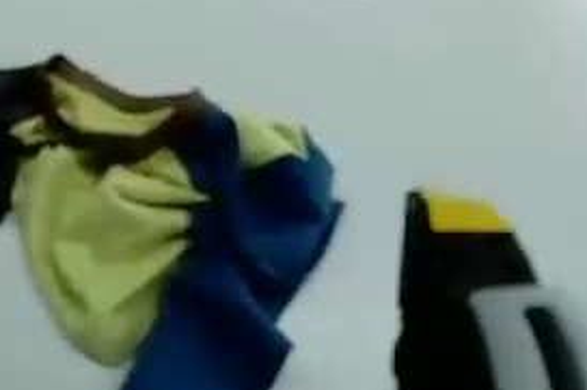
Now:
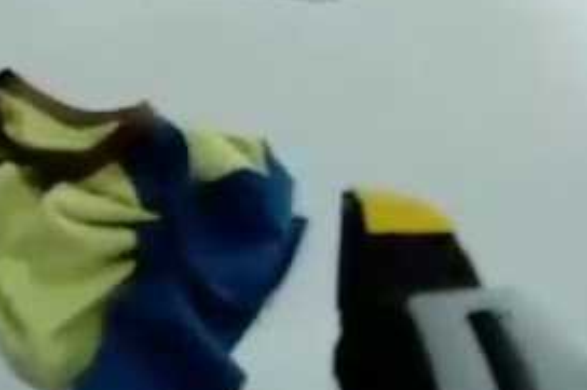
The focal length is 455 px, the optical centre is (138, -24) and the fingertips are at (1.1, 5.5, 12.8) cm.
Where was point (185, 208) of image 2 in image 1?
[236, 191]
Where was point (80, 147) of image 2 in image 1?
[137, 132]
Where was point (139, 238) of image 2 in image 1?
[192, 218]
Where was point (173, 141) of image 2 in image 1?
[224, 127]
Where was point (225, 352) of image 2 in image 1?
[272, 323]
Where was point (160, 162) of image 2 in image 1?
[210, 147]
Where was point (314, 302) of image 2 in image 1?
[352, 281]
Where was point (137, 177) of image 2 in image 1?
[188, 161]
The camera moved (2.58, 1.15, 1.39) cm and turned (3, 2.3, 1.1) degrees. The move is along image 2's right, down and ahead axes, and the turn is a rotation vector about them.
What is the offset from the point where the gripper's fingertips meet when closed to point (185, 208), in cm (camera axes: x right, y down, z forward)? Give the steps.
In image 1: (236, 191)
Lens distortion: too large to triangulate
Depth by eye ≈ 23.7 cm
Right of the camera ≈ 2.7 cm
Down from the camera ≈ 13.4 cm
From the fingertips = (right, down, depth) - fingertips = (2.7, 13.4, 23.7) - (1.1, 5.5, 12.8) = (1.6, 7.9, 10.9) cm
Between the fingers? no
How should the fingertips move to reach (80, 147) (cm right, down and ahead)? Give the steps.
In image 1: (137, 132)
Lens distortion: too large to triangulate
Depth by eye ≈ 28.3 cm
Right of the camera ≈ -3.8 cm
Down from the camera ≈ 11.3 cm
From the fingertips = (right, down, depth) - fingertips = (-3.8, 11.3, 28.3) - (1.1, 5.5, 12.8) = (-4.9, 5.8, 15.5) cm
Between the fingers? no
